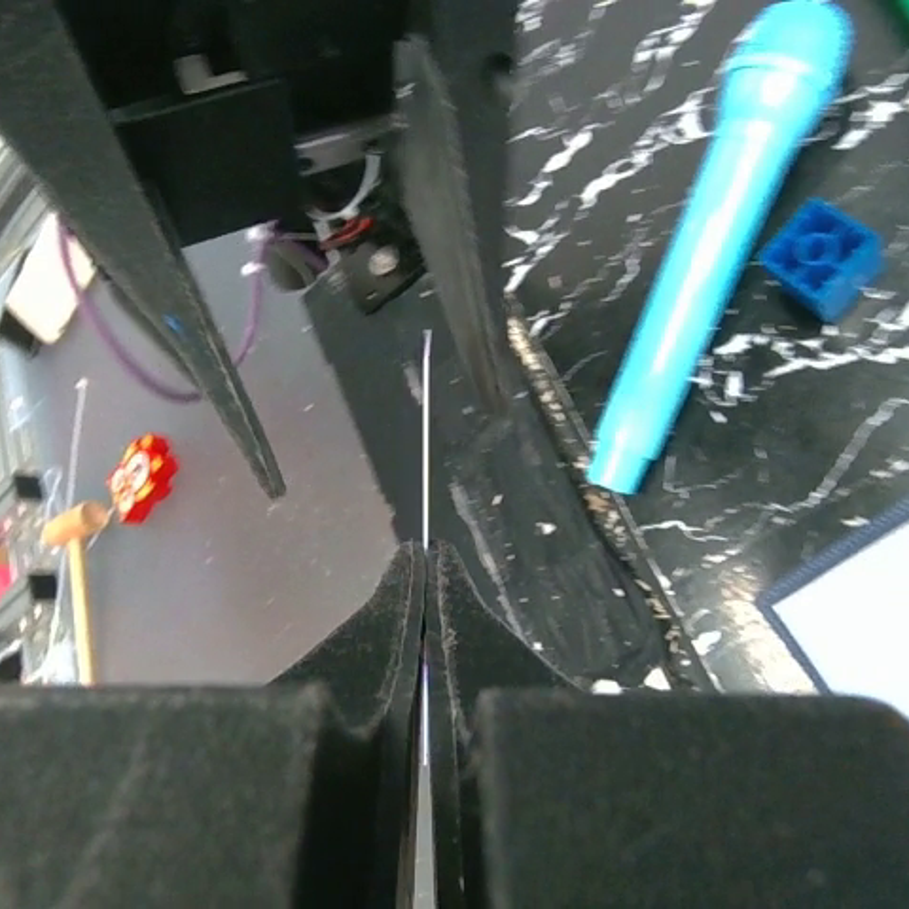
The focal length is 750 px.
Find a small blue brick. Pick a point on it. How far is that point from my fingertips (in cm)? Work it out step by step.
Where the fingertips would meet: at (427, 561), depth ≈ 14.9 cm
Small blue brick: at (822, 256), depth ≈ 31.3 cm
Forward = object depth − fingertip depth = 31.3 − 14.9 = 16.4 cm
Right of the fingertips ≈ 16.7 cm
Down from the fingertips ≈ -10.7 cm
Distance = √(forward² + right² + down²) = √(16.4² + 16.7² + (-10.7)²) = 25.7 cm
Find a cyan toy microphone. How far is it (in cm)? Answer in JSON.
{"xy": [718, 228], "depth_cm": 34.0}
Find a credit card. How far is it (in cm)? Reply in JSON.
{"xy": [423, 445], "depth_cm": 46.6}
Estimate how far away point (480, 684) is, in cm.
7.9
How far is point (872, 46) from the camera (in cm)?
34.2
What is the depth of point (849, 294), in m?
0.321
